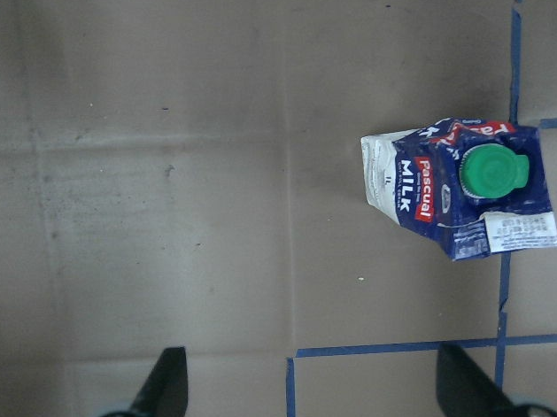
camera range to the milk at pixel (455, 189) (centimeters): 24.5
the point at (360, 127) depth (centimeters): 42.1
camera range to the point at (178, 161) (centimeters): 42.2
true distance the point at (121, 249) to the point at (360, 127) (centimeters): 28.0
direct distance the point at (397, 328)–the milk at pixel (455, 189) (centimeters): 25.8
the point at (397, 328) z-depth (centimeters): 45.7
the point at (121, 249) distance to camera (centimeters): 43.6
